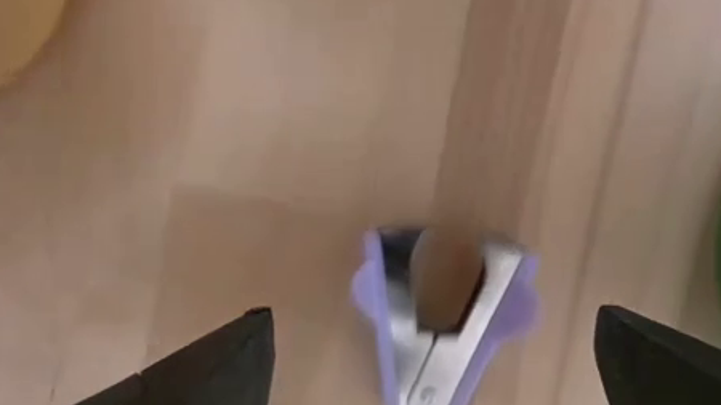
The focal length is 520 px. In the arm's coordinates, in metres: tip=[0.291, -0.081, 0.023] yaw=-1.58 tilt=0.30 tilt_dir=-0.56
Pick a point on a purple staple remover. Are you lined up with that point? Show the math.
Purple staple remover: pixel (443, 325)
Spot straight below the gripper: (413, 300)
Offset right in the image ~ 0.010 m
Offset up in the image ~ -0.009 m
Image right, in the arm's axes = (cos(yaw), sin(yaw)) = (cos(-1.58), sin(-1.58)) = (-0.009, -1.000)
Image up, in the arm's axes = (-sin(yaw), cos(yaw)) = (1.000, -0.009)
Move = offset right * image right + offset up * image up = 0.010 * (-0.009, -1.000) + (-0.009) * (1.000, -0.009) = (-0.009, -0.010) m
Target = tip + move = (0.291, -0.081) + (-0.009, -0.010) = (0.282, -0.091) m
Distance to move = sqrt((-0.009)**2 + (-0.010)**2) = 0.013 m
Lined up (within 0.02 m)? 0.013 < 0.02, so yes
